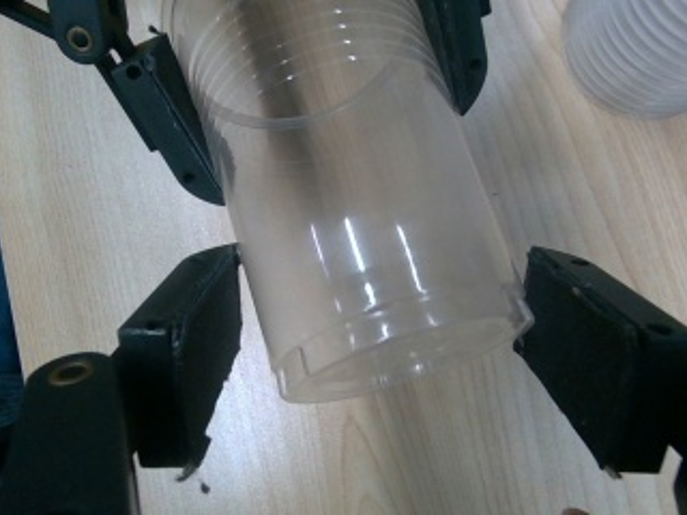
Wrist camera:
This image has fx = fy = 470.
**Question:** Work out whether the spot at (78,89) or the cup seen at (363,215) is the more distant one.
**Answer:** spot at (78,89)

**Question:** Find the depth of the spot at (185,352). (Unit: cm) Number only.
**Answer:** 7.1

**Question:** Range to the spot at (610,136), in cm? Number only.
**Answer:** 19.5

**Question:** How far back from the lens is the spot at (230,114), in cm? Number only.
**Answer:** 10.2

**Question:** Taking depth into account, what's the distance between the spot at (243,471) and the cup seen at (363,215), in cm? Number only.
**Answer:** 13.9

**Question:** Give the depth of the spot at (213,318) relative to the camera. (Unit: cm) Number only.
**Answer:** 8.4

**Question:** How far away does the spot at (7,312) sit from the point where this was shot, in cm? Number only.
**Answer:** 22.2

